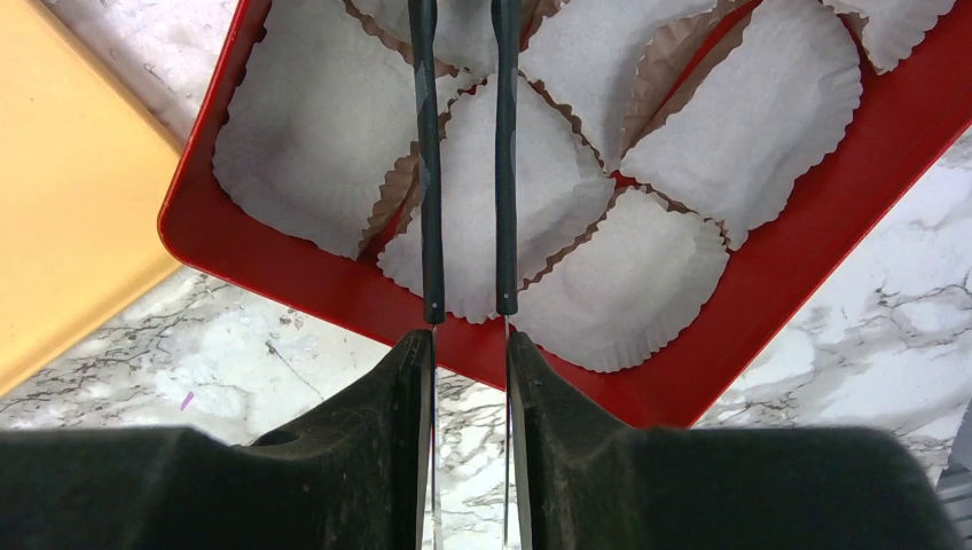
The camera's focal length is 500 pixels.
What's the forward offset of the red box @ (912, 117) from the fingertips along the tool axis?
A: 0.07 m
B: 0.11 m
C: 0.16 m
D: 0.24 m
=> A
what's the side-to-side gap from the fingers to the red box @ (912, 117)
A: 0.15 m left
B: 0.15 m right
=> B
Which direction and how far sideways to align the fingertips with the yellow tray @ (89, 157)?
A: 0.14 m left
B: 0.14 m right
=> A
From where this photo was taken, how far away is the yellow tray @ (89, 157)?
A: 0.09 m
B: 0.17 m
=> B
